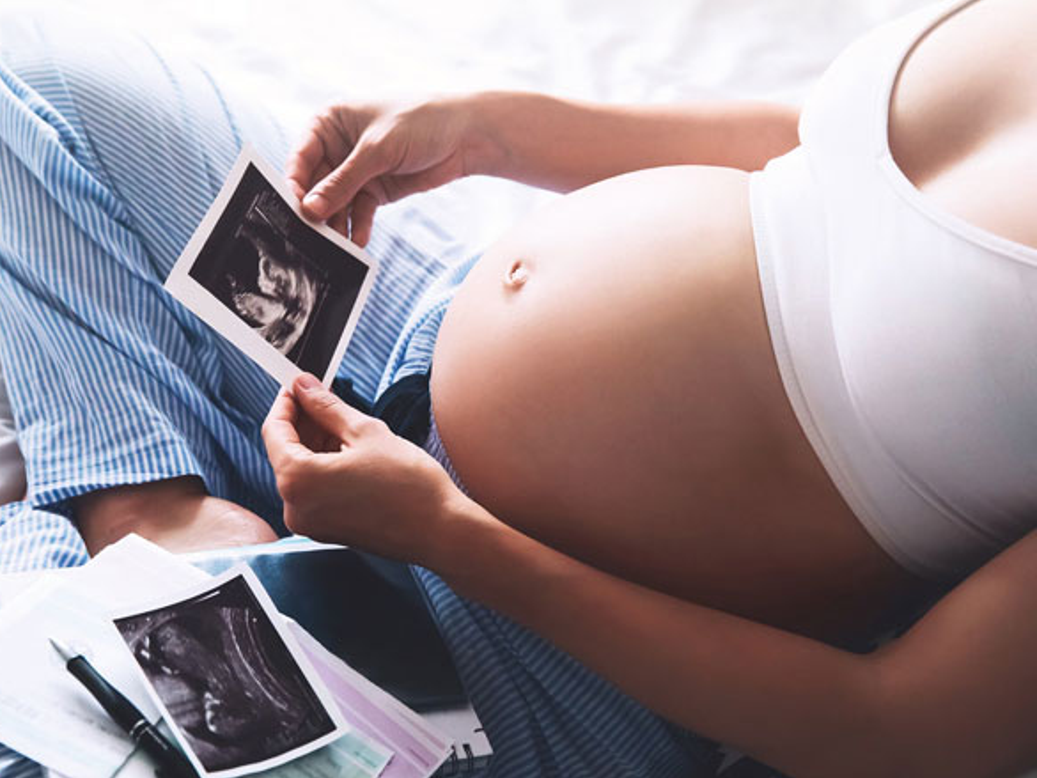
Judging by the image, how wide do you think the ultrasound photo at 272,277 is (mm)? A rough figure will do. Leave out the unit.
89
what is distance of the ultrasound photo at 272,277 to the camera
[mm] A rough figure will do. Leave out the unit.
1063
